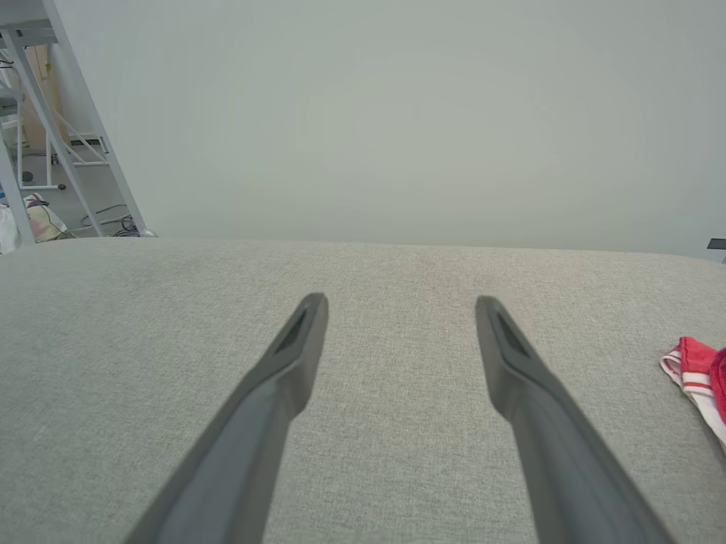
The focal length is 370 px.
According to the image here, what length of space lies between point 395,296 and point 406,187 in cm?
34.3

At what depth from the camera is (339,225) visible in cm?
74.7

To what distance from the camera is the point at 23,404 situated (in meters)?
0.30

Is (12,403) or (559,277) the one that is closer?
(12,403)

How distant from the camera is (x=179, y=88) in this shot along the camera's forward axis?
674mm

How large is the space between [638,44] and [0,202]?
1.94 meters

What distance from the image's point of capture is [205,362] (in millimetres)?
318

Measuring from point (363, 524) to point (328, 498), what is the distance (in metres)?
0.03

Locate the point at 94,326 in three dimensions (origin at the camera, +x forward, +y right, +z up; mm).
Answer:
(374, -263, -54)

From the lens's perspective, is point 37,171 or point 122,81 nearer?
point 122,81

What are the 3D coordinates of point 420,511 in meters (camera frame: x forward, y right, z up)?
(0.208, 0.033, -0.137)

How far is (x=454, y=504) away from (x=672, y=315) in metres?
0.28

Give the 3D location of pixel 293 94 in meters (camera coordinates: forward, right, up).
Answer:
(0.627, -0.117, 0.299)

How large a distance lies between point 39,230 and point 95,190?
87.5 centimetres

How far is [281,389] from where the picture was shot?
80 millimetres

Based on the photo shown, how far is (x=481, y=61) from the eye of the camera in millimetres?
528

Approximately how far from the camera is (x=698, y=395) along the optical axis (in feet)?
0.79

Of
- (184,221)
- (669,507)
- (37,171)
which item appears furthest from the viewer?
(37,171)

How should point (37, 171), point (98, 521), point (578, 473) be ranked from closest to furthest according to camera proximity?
point (578, 473) → point (98, 521) → point (37, 171)

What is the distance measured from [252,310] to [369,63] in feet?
1.41

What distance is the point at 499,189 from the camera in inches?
24.57

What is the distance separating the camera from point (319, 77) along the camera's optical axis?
1.972ft

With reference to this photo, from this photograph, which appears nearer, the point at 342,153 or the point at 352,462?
the point at 352,462
